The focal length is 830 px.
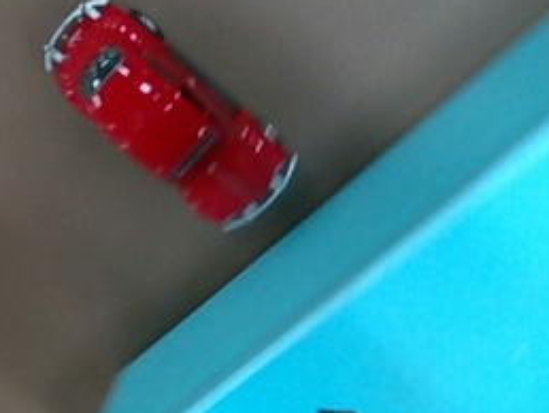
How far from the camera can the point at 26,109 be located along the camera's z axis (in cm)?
34.6

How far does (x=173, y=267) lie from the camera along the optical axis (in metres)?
0.377

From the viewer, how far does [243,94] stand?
34.7 centimetres

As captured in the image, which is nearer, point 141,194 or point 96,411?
point 141,194

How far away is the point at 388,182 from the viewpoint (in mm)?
323

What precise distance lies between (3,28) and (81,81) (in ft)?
0.175

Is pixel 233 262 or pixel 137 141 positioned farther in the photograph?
pixel 233 262

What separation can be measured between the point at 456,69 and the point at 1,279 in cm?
22.2

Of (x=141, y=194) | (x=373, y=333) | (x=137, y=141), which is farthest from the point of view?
(x=373, y=333)

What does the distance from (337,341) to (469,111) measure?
130mm

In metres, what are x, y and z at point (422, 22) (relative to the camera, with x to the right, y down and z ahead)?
(0.058, -0.074, 0.338)

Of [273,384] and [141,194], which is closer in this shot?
[141,194]

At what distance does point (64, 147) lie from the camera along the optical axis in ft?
1.158

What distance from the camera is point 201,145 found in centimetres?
31.7

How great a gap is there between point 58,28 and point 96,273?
0.115 meters

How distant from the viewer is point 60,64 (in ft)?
1.046

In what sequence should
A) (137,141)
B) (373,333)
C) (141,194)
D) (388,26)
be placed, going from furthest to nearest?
1. (373,333)
2. (141,194)
3. (388,26)
4. (137,141)

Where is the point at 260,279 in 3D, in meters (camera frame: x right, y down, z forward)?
(-0.007, 0.029, 0.337)

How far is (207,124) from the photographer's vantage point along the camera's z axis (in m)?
0.317

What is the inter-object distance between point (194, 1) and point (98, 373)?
184 mm

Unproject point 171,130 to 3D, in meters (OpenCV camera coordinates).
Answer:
(-0.040, -0.029, 0.311)

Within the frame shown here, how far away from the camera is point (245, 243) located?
0.374 metres

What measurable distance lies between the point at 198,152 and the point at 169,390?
9.0 centimetres
